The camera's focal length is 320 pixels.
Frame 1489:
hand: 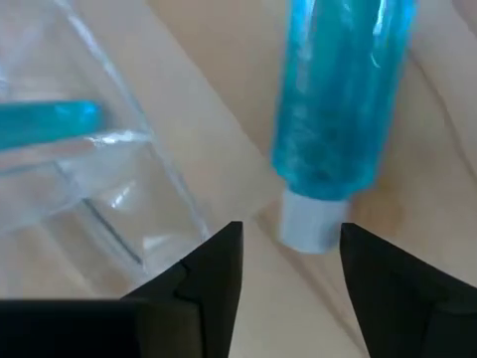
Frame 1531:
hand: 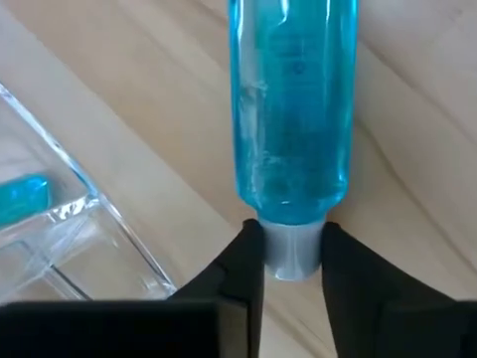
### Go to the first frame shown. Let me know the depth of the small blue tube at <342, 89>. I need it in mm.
96

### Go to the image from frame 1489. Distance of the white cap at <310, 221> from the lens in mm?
110

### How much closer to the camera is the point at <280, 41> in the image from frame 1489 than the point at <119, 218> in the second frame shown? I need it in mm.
32

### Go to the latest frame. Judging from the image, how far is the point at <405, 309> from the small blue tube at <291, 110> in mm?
55

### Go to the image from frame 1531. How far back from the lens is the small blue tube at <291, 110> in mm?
86

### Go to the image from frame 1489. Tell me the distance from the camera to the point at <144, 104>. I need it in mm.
143

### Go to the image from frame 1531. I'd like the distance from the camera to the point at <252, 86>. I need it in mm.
88

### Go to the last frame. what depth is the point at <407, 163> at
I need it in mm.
101

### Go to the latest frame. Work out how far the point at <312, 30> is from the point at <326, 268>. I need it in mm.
64

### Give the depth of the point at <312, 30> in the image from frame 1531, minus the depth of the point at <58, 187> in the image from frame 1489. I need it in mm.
-94

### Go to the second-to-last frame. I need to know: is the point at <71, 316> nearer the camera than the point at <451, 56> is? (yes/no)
yes

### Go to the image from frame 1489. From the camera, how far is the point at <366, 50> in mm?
92

